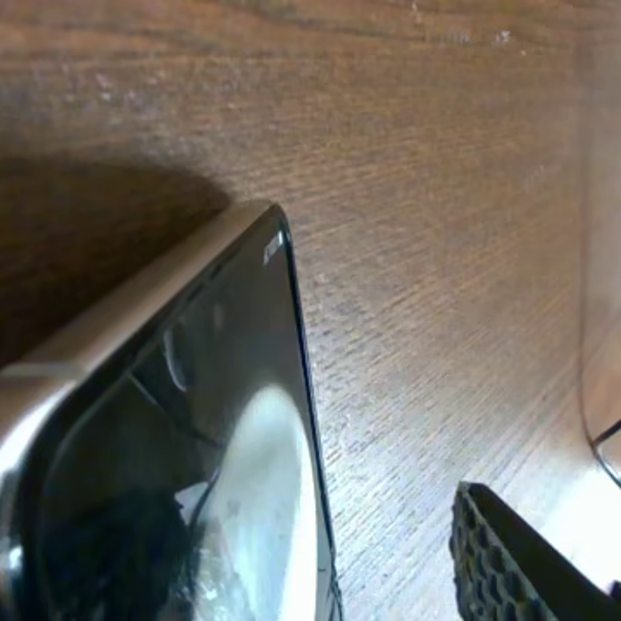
how far to strafe and how far to raise or lower to aim at the phone

Left by 0.9 inches, up by 1.2 inches

